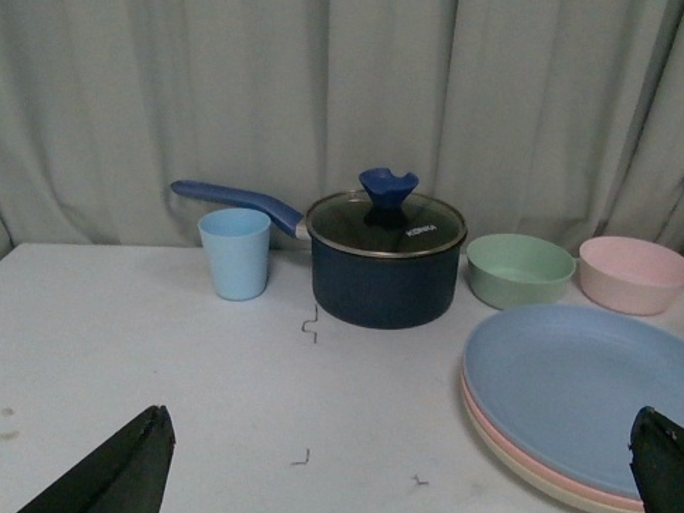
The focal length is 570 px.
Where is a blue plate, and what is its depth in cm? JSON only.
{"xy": [563, 376], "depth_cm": 50.0}
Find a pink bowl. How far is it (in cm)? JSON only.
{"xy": [626, 291], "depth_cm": 59.6}
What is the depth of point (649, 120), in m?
0.611
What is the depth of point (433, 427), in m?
0.456
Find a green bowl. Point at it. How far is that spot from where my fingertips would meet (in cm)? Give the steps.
Where the fingertips would meet: at (389, 411), depth ≈ 10.2 cm
Green bowl: at (516, 257), depth ≈ 67.6 cm
Ahead = object depth - fingertip depth = 67.6 - 10.2 = 57.4 cm
Right of the fingertips ≈ 20.4 cm
Down from the fingertips ≈ -6.4 cm
Distance = sqrt(ahead^2 + right^2 + down^2) = sqrt(57.4^2 + 20.4^2 + (-6.4)^2) = 61.3 cm
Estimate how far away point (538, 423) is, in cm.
44.9
